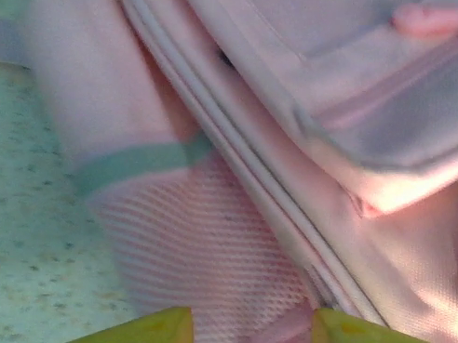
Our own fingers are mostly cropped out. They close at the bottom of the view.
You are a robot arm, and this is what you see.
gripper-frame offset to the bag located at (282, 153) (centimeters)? 1.0 right, 2.9 up and 5.0 forward
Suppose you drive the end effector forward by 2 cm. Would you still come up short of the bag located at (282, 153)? yes
